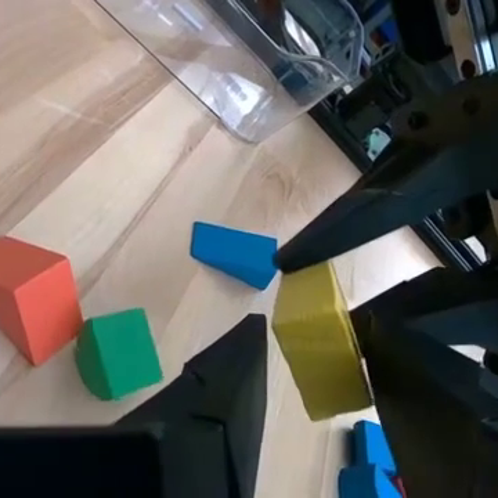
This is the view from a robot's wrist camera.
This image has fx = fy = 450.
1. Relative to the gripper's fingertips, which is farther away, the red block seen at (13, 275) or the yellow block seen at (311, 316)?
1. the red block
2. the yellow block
1
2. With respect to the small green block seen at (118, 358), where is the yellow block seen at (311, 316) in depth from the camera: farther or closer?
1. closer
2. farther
1
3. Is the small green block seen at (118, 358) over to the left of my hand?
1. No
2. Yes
2
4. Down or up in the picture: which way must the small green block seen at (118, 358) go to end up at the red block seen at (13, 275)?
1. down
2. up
2
